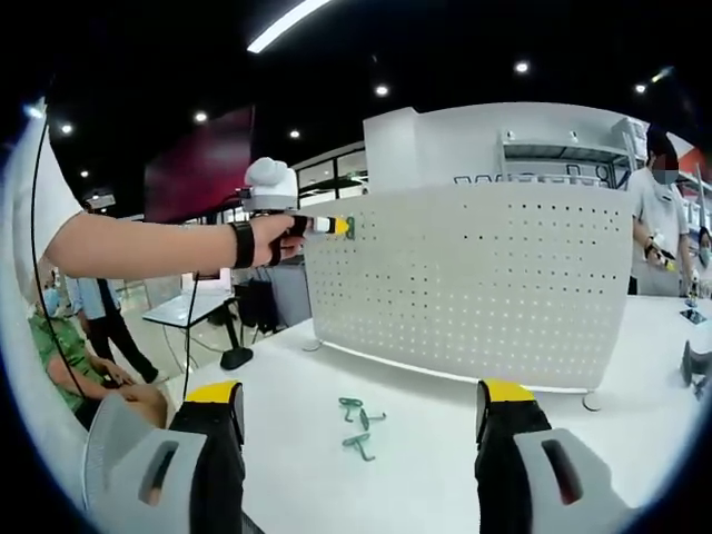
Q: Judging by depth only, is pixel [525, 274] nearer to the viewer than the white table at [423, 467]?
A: no
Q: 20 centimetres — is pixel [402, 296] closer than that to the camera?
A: no
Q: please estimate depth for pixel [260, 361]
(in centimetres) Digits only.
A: 54
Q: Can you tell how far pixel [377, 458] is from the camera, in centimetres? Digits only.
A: 26
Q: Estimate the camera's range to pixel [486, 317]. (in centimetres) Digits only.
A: 36
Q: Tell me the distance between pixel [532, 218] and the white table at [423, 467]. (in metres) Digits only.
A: 0.40
